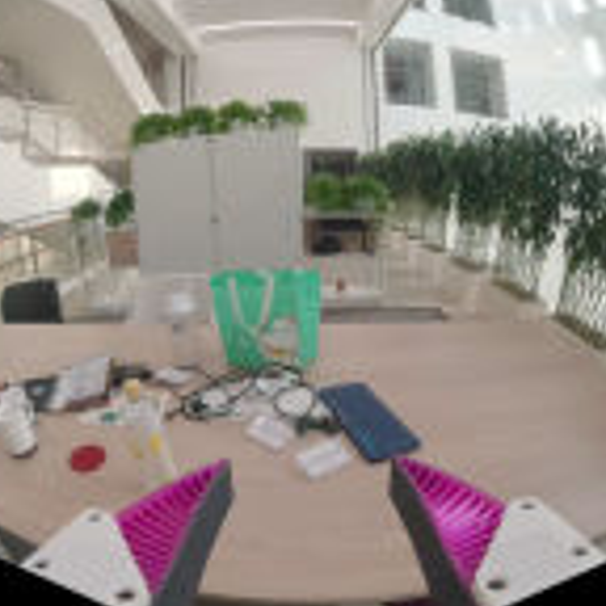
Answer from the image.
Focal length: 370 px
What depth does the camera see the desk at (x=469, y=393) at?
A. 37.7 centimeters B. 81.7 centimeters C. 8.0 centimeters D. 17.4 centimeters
B.
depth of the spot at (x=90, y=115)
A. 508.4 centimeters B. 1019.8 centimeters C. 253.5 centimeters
A.
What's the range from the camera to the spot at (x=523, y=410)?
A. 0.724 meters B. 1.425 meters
A.
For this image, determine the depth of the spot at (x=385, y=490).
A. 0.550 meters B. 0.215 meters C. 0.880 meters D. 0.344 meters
A.
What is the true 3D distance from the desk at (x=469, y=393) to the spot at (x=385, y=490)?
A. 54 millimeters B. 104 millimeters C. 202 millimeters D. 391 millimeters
D.
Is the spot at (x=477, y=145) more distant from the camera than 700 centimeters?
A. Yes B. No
B.
